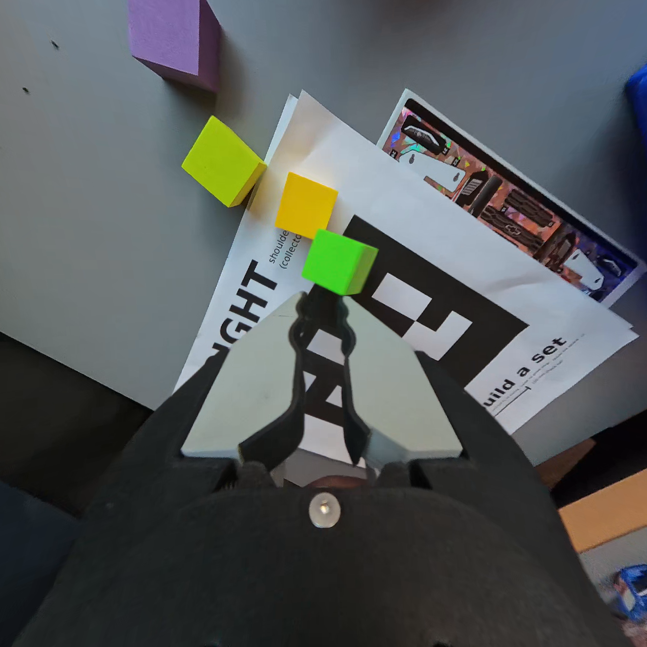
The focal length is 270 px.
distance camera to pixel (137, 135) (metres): 0.137
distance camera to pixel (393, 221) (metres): 0.162
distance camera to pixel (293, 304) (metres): 0.122
